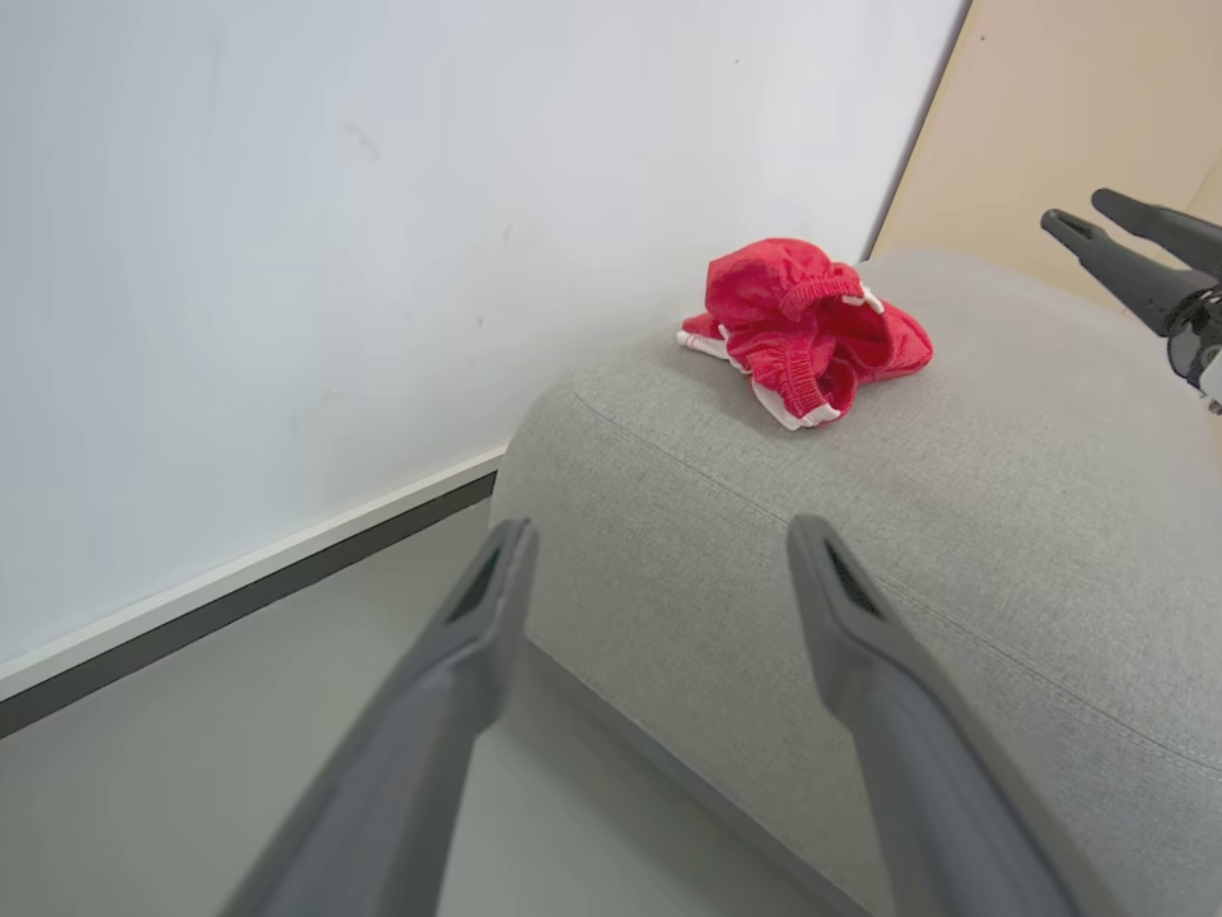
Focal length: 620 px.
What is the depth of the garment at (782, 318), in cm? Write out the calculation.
Real size ~ 14.1 cm
Endpoints: (712, 262), (863, 382)
Size in the image = sqrt((863 - 712)**2 + (382 - 262)**2) = 193 px
Distance from the camera = focal length * real size / size in the image = 620 * 14.1 / 193 = 45.3 cm
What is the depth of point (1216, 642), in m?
0.360
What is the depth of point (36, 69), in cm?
32.1
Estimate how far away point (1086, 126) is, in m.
1.265
